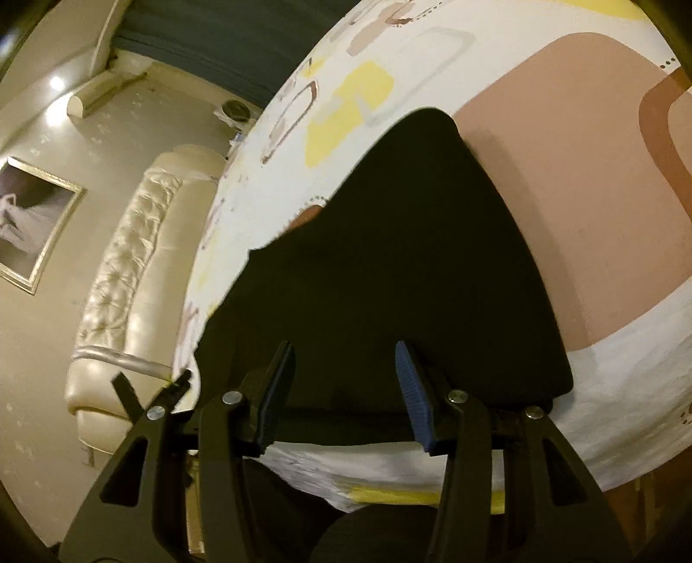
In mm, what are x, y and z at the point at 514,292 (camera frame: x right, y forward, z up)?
(70, 95, -5)

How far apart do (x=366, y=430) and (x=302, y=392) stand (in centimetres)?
6.0

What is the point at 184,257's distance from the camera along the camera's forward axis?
121.9 cm

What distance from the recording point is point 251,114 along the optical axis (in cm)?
229.2

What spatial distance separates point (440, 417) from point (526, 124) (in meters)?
0.16

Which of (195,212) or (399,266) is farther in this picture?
(195,212)

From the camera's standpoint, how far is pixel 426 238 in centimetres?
13.3

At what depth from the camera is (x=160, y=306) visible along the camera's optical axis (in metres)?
1.03

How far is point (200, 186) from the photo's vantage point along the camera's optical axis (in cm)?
146.8

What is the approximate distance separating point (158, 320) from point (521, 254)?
1322 millimetres

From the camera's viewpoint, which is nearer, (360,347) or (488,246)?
(488,246)

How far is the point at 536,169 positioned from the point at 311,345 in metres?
0.18

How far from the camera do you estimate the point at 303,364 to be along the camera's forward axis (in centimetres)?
18.4

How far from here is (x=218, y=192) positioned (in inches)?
54.21

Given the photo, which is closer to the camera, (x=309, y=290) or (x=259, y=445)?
(x=259, y=445)

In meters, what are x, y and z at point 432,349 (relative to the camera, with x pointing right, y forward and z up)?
(0.039, 0.113, -0.031)

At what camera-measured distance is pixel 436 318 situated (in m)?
0.12
